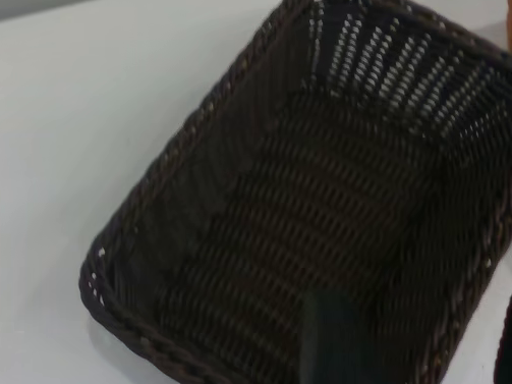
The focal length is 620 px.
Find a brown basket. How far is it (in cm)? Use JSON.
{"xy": [341, 165], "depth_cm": 51.7}
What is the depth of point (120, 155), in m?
0.558
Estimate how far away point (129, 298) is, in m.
0.415
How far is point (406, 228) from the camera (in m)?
0.491
